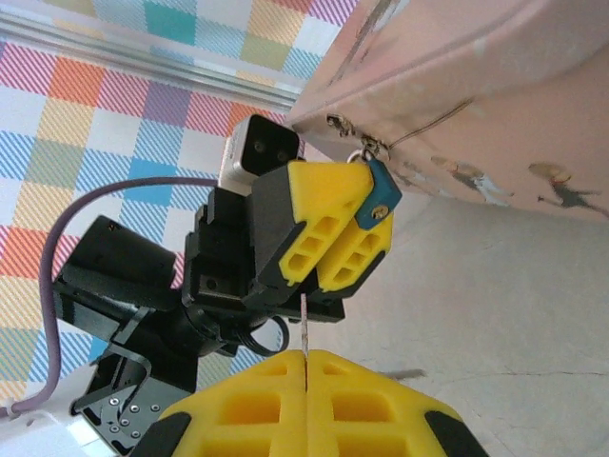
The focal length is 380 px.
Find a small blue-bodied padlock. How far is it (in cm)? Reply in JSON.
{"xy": [382, 202], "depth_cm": 16.5}
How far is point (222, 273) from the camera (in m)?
0.197
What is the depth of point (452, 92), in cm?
10.3
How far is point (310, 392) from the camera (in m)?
0.070
